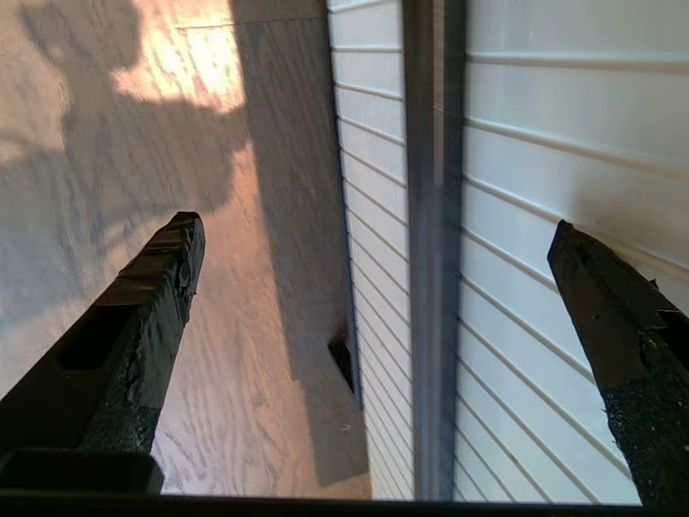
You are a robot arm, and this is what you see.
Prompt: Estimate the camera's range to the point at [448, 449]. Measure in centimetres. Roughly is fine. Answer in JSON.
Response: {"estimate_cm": 24}

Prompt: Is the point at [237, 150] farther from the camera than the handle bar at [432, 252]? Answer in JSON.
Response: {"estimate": true}

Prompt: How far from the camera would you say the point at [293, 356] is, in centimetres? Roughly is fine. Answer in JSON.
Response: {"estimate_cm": 52}

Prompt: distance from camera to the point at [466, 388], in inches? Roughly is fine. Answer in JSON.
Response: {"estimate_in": 9}

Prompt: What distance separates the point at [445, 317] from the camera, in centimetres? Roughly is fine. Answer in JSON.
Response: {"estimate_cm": 20}

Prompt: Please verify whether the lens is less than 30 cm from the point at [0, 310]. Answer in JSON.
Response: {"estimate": false}

